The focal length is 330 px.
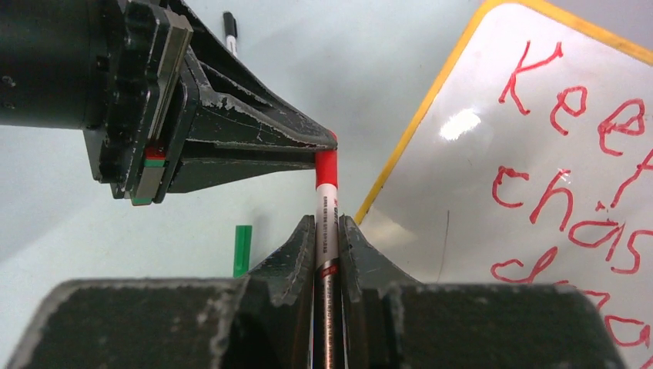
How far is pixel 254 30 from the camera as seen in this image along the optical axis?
393 millimetres

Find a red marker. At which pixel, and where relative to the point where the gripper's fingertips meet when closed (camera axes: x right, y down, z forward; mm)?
(326, 201), offset (0, -10, -6)

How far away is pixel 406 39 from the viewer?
438 mm

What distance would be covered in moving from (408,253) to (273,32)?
311mm

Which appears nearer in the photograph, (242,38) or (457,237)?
(457,237)

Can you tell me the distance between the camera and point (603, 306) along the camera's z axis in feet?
0.68

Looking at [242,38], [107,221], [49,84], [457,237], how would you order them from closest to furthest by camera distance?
[49,84] → [457,237] → [107,221] → [242,38]

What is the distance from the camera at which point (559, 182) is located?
196 mm

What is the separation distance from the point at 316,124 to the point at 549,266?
172 millimetres

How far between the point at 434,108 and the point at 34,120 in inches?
7.53

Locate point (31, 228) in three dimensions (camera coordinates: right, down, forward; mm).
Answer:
(-220, 32, 242)

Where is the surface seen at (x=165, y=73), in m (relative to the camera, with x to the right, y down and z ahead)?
(-0.051, -0.035, 0.102)

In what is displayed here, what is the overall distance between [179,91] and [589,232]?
23.3 centimetres

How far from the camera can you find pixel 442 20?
47.7cm

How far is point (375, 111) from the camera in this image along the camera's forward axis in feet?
1.19

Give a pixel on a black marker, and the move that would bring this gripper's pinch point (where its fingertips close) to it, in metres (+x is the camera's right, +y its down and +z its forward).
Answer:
[229, 24], offset (-0.113, -0.203, 0.227)

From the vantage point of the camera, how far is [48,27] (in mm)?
98

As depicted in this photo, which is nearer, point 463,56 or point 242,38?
point 463,56

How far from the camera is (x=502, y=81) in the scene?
0.19 m
